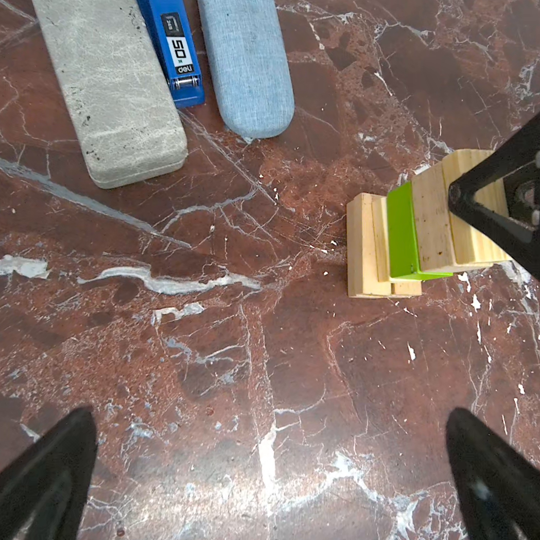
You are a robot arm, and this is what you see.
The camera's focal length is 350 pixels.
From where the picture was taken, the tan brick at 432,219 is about 21.4 centimeters away.
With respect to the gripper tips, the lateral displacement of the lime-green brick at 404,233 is 9.3 centimeters to the right.
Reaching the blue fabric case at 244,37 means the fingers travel 1.9 centimeters to the left, 9.4 centimeters up and 23.9 centimeters forward.
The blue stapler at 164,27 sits 25.3 centimeters from the gripper's fingertips.
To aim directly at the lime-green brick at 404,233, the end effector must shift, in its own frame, down.
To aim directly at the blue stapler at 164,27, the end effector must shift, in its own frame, up.
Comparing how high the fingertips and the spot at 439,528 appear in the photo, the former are higher.
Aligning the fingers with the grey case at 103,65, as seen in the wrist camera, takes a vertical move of 7.8 centimeters up.
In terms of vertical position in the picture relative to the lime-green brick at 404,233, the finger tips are further down.
